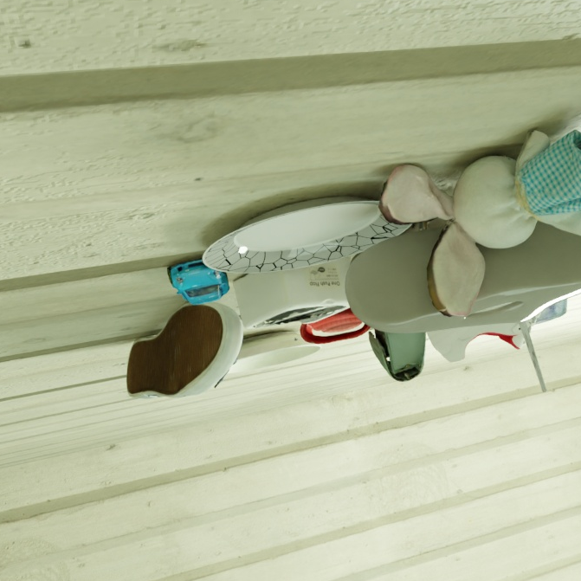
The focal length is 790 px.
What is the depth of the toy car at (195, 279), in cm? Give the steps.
Edges: (170, 281), (228, 281)
Real size: about 5.6 cm
Size in pixels = 228 - 170 = 58 px
Depth = focal length * real size / size in pixels = 790 * 5.6 / 58 = 76.3 cm
